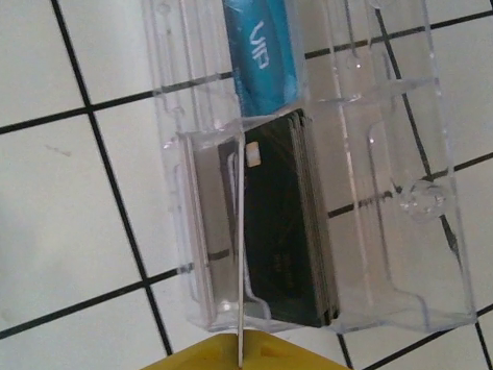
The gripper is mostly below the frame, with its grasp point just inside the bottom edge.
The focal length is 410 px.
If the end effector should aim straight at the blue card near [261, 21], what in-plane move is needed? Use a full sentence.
Depth aside, aligning with the blue card near [261, 21] needs a move of 0.5 in right and 2.5 in up.
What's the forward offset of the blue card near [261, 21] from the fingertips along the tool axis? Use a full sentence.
Along the tool axis, the blue card near [261, 21] sits beyond the tool tip by 5.6 in.
